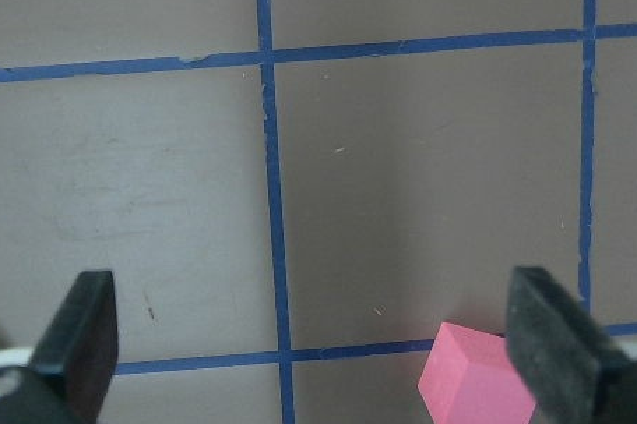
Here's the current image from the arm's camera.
Question: by how far is the pink cube near <478, 398> above or below the gripper axis in the wrist cam image
(in inches)
Answer: 8.3 down

Question: Tell me whether the pink cube near <478, 398> sits left of the fingers. (Y/N)
Answer: N

Question: What advance is still needed to bring the fingertips level with the pink cube near <478, 398> (inches)? Just the number.
Answer: 10.3

